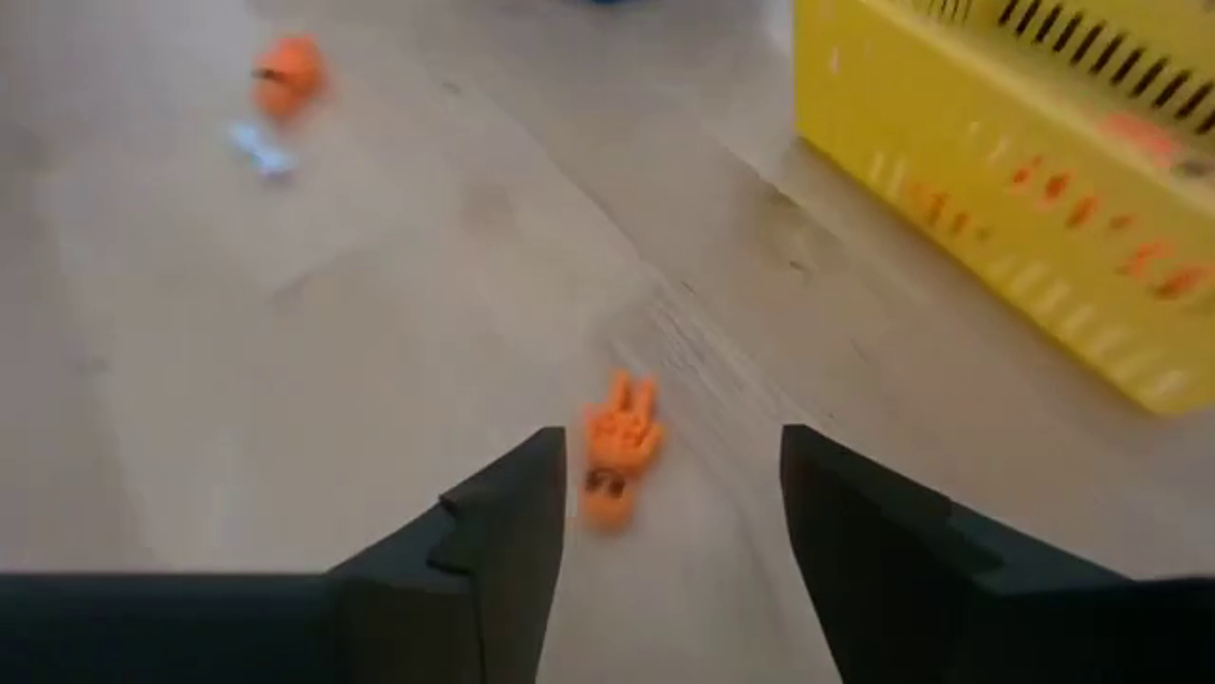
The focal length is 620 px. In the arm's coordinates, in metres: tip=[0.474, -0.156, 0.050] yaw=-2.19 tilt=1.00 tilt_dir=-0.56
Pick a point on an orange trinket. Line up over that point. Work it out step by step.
Orange trinket: pixel (617, 443)
Where the gripper would land: (672, 521)
Offset right in the image: about -0.012 m
Offset up in the image: about 0.013 m
Image right, in the arm's axes = (cos(yaw), sin(yaw)) = (cos(-2.19), sin(-2.19)) = (-0.580, -0.814)
Image up, in the arm's axes = (-sin(yaw), cos(yaw)) = (0.814, -0.580)
Move = offset right * image right + offset up * image up = -0.012 * (-0.580, -0.814) + 0.013 * (0.814, -0.580) = (0.018, 0.002) m
Goal = tip + move = (0.474, -0.156) + (0.018, 0.002) = (0.492, -0.154) m
Distance to move = sqrt(0.018^2 + 0.002^2) = 0.018 m
Already lined up (within 0.02 m)? 0.018 < 0.02, so yes
